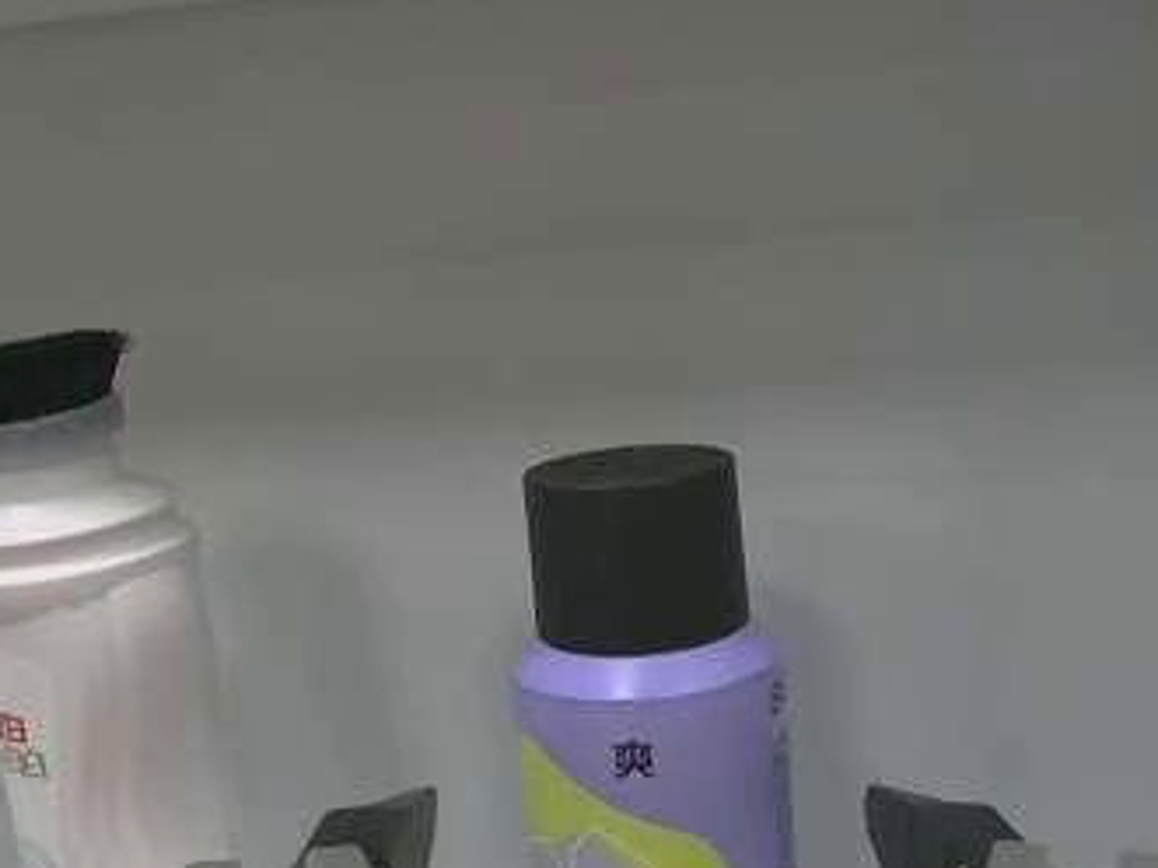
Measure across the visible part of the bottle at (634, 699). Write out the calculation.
Actual size ≈ 4.0 cm
Edge pixels: (520, 705), (785, 692)
Size in pixels = √((785 − 520)² + (705 − 692)²) = 265 px
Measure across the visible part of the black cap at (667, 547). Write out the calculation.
Actual size ≈ 3.1 cm
Edge pixels: (534, 559), (740, 541)
Size in pixels = √((740 − 534)² + (559 − 541)²) = 207 px
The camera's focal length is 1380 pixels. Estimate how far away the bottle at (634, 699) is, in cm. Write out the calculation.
Depth = focal length × actual size ÷ size in pixels = 1380 × 4.0 ÷ 265 = 20.8 cm
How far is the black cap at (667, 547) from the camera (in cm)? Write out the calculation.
Depth = focal length × actual size ÷ size in pixels = 1380 × 3.1 ÷ 207 = 20.7 cm
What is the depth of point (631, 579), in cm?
19.9
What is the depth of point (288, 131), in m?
0.257
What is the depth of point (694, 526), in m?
0.199
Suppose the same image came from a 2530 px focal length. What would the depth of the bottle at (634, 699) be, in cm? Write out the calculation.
Depth = focal length × actual size ÷ size in pixels = 2530 × 4.0 ÷ 265 = 38.2 cm
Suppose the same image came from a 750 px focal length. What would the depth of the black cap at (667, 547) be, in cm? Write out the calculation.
Depth = focal length × actual size ÷ size in pixels = 750 × 3.1 ÷ 207 = 11.2 cm
